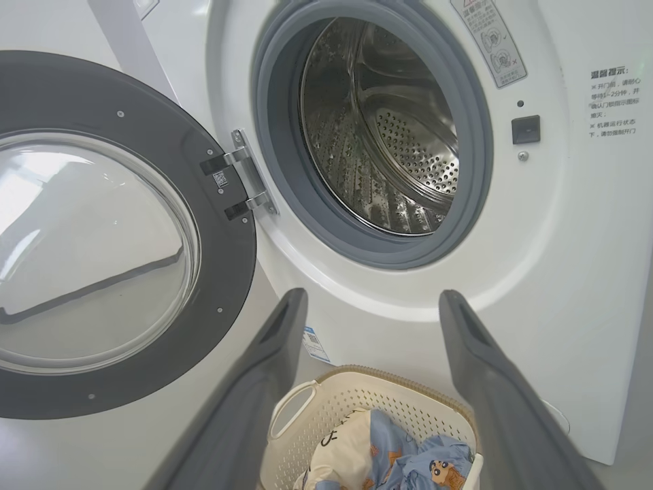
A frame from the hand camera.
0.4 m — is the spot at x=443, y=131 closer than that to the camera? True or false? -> false
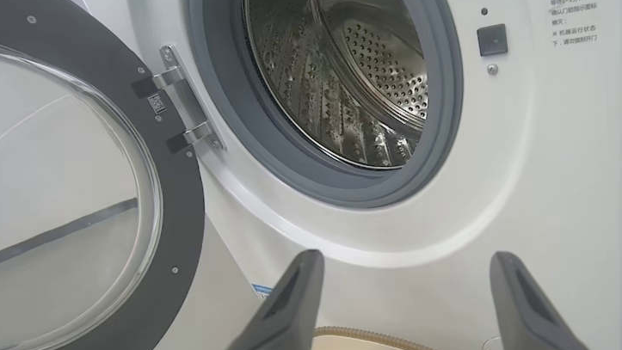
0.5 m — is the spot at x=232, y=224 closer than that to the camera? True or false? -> false
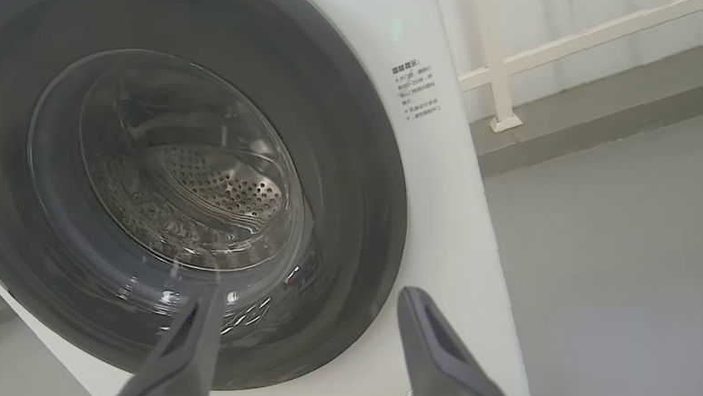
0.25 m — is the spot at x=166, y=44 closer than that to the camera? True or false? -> false
